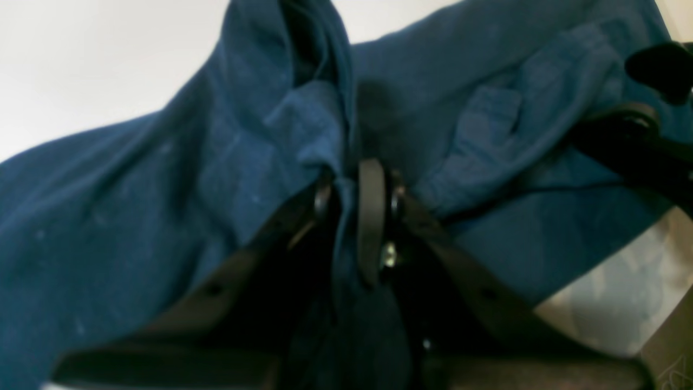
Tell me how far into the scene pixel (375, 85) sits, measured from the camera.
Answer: Pixel (375, 85) appears at a camera distance of 14.7 cm.
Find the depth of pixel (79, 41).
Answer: From the viewpoint of this photo, pixel (79, 41) is 13.8 cm away.
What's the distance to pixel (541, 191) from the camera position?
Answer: The distance between the lens and pixel (541, 191) is 14.8 cm.
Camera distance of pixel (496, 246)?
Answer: Pixel (496, 246) has a depth from the camera of 13.9 cm.
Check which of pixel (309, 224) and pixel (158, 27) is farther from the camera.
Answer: Ranking pixel (309, 224) and pixel (158, 27) by depth, the farther comes out as pixel (158, 27).
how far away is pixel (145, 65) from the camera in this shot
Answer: By my estimate, pixel (145, 65) is 14.0 cm from the camera.
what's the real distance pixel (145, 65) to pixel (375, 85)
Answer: Going straight from pixel (145, 65) to pixel (375, 85) covers 11.1 cm.
